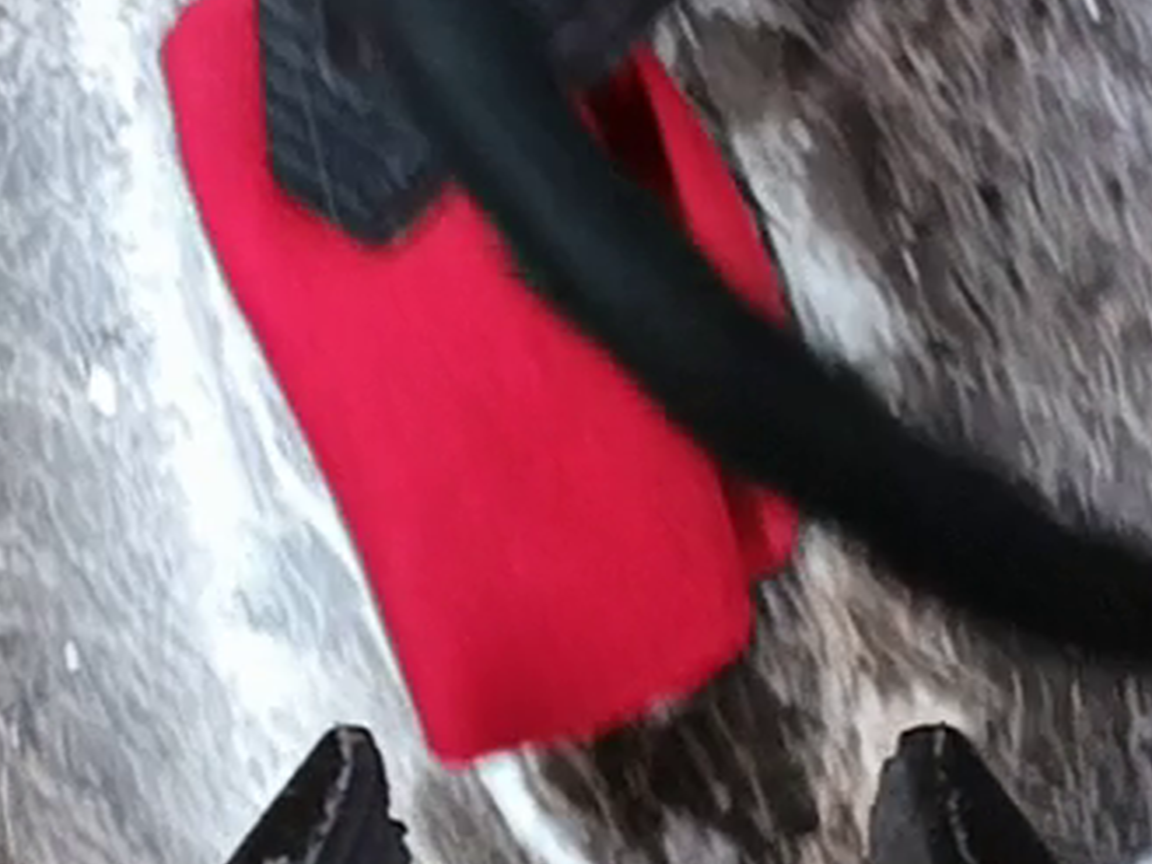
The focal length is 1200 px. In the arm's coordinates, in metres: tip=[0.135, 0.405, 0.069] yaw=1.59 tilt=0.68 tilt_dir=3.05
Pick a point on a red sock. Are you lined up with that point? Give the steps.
Red sock: pixel (561, 557)
Spot straight below the gripper: (617, 692)
Error right in the image: about -0.005 m
Error up in the image: about 0.014 m
Image right, in the arm's axes = (cos(yaw), sin(yaw)) = (cos(1.59), sin(1.59)) = (-0.019, 1.000)
Image up, in the arm's axes = (-sin(yaw), cos(yaw)) = (-1.000, -0.019)
Move = error right * image right + error up * image up = -0.005 * (-0.019, 1.000) + 0.014 * (-1.000, -0.019) = (-0.014, -0.005) m
Target = tip + move = (0.135, 0.405) + (-0.014, -0.005) = (0.121, 0.400) m
Distance to move = sqrt((-0.014)^2 + (-0.005)^2) = 0.015 m
Lined up (within 0.02 m)? 0.015 < 0.02, so yes
